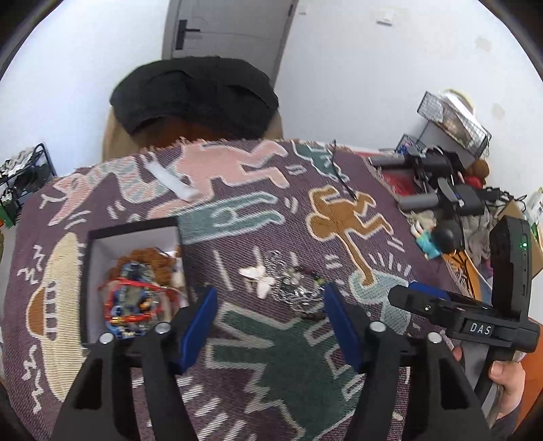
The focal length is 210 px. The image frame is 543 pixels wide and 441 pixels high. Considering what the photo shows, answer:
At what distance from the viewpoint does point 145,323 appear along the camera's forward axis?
0.455 feet

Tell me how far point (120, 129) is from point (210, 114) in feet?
0.78

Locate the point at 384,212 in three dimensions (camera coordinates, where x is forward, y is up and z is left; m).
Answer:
(0.370, 0.040, -0.224)

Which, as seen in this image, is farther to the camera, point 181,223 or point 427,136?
point 427,136

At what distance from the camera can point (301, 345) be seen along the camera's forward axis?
0.630ft

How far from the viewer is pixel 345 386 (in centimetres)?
16.6

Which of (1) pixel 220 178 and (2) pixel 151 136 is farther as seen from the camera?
(2) pixel 151 136

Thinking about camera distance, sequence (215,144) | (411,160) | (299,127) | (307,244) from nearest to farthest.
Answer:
(307,244) < (215,144) < (411,160) < (299,127)

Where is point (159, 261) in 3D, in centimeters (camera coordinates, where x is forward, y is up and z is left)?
(18.9, -3.0, 11.4)

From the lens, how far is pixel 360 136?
90.1 centimetres

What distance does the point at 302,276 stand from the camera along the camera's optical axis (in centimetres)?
24.4

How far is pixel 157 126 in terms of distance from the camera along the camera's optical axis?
40.1cm

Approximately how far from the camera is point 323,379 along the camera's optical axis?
0.558ft

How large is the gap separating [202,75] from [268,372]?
62.6 centimetres

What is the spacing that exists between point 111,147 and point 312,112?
1.16 meters

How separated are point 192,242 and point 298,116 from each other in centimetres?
134.5

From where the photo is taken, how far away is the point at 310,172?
1.272ft

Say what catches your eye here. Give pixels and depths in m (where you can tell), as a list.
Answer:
- red bead bracelet (131, 300)
- black box (132, 282): 0.154 m
- woven blanket (272, 373): 0.168 m
